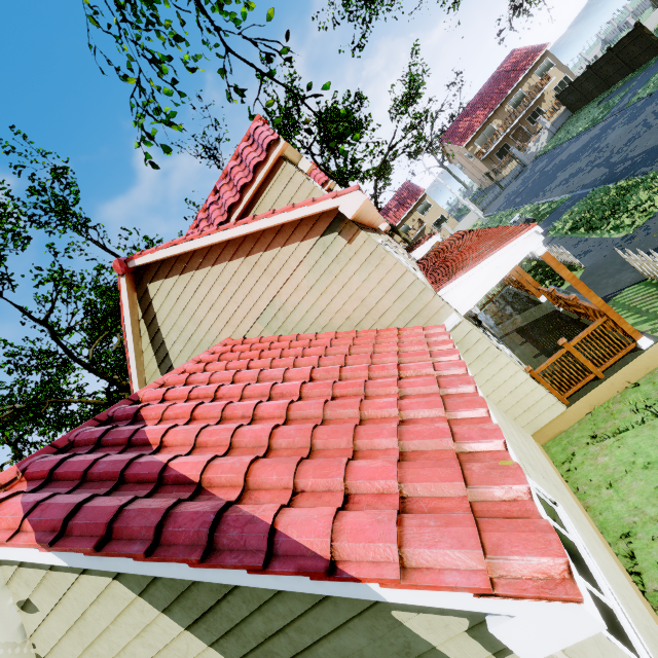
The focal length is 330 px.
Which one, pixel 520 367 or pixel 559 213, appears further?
pixel 559 213

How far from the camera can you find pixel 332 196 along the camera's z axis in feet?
20.1

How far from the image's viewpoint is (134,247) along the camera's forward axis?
81.9 feet

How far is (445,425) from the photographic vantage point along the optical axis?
10.2 ft

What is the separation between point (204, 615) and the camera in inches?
109

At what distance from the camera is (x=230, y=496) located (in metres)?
2.66

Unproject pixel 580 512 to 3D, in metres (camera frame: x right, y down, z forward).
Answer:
(3.75, 2.74, 4.91)

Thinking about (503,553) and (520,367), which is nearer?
(503,553)

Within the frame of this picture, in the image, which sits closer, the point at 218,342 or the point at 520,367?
the point at 520,367

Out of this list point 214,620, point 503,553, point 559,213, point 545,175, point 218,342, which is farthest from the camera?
point 545,175

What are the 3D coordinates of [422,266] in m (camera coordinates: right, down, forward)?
(3.19, -2.13, 11.28)

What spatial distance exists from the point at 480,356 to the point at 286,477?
5.28 meters

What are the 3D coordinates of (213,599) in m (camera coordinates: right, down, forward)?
(-0.94, 2.20, 2.67)

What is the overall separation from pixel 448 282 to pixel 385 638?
5512mm

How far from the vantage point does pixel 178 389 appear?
4.88m

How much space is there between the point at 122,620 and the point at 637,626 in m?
4.87

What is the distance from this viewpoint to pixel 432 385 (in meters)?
3.98

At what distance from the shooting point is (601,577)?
354 cm

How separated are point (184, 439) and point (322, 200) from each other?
4693mm

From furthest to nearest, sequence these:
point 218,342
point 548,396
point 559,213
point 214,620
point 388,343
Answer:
point 559,213
point 218,342
point 548,396
point 388,343
point 214,620

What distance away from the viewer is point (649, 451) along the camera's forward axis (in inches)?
203

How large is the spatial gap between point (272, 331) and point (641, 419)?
6996 millimetres

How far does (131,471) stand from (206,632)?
59.7 inches
